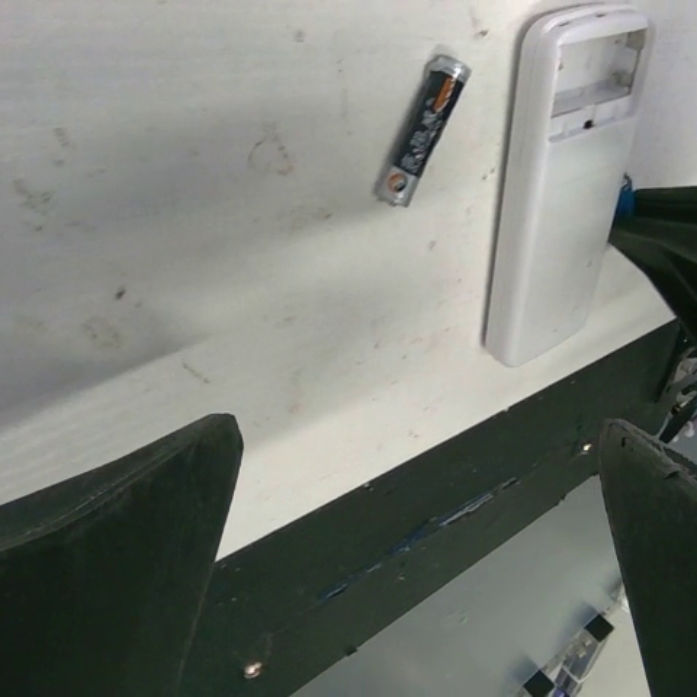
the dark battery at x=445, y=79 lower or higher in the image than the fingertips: Higher.
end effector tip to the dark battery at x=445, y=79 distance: 0.09 m.
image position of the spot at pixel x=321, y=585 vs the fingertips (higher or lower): Lower.
